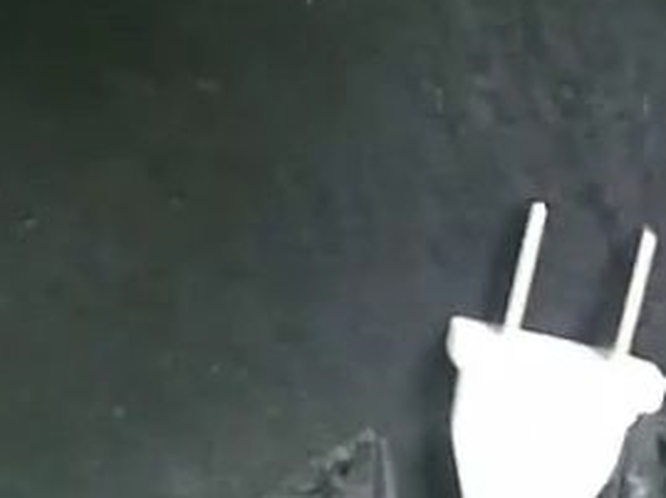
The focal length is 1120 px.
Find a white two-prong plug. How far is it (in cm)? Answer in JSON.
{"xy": [545, 410], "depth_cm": 12.1}
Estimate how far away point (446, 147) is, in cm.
12.4
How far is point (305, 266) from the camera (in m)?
0.126
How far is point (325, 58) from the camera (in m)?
0.121
